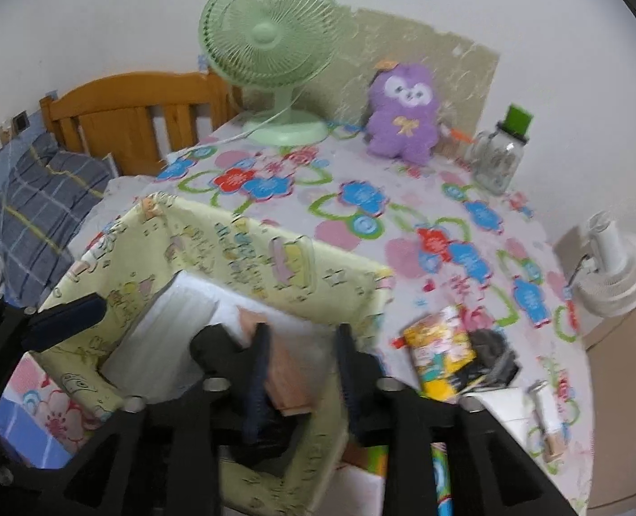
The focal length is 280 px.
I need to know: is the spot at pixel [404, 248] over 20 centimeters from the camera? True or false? True.
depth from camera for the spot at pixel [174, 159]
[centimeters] Approx. 41.0 centimeters.
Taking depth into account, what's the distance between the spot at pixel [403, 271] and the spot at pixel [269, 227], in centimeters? Approx. 17.8 centimeters.
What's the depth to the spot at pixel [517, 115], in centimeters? Approx. 35.4 centimeters.
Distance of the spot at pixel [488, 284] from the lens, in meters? Approx. 0.301 meters.
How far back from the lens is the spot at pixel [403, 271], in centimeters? Approx. 29.8 centimeters.
